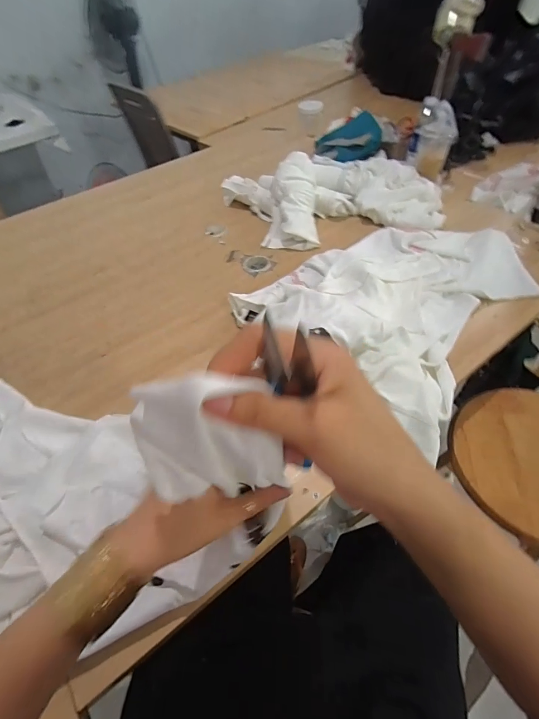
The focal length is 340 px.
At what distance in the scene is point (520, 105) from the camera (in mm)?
1157

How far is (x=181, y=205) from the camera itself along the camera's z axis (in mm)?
1009

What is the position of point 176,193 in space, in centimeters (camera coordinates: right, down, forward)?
(-28.5, -50.7, 105.6)

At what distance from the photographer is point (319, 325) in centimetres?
53.5

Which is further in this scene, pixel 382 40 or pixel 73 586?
pixel 382 40

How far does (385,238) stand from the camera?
2.596 feet

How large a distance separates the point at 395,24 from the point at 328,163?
1170 millimetres

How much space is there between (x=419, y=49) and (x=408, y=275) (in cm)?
149.0

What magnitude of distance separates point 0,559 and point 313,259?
0.737m

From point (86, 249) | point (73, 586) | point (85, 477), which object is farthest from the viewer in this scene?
point (86, 249)

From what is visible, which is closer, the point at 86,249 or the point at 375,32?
the point at 86,249

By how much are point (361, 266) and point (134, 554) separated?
2.096 ft

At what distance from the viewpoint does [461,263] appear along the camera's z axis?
74.9cm

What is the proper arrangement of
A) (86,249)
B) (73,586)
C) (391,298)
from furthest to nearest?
(86,249)
(391,298)
(73,586)

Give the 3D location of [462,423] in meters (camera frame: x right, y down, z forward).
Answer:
(0.354, 0.117, 0.633)

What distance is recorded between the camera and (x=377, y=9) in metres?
1.557

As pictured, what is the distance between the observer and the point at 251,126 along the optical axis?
4.595 feet

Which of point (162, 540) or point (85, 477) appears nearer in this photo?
point (162, 540)

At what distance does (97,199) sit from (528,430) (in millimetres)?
1224

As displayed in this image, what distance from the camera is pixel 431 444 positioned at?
51.4 cm

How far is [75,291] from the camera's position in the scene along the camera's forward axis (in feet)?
2.622

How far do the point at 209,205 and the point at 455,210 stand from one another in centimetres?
68.3

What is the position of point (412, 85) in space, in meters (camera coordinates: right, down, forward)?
(0.685, -1.315, 1.657)
